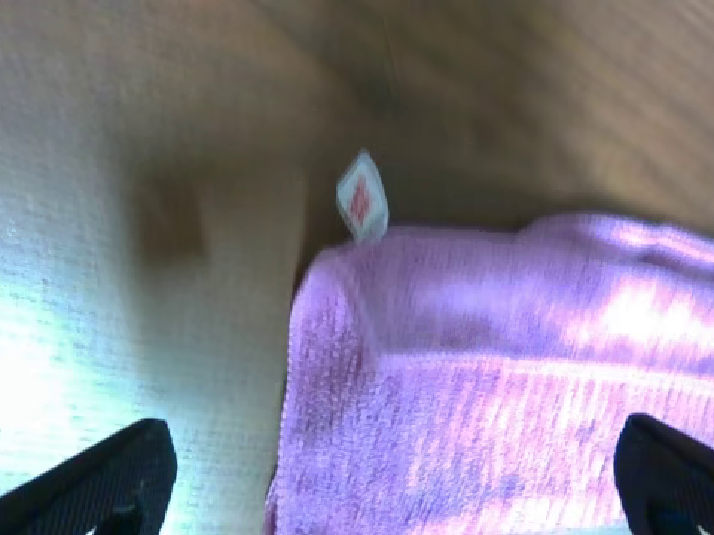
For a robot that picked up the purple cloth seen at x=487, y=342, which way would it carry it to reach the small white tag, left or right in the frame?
left
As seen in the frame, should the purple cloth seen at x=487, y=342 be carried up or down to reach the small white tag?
up
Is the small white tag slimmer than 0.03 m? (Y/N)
Y
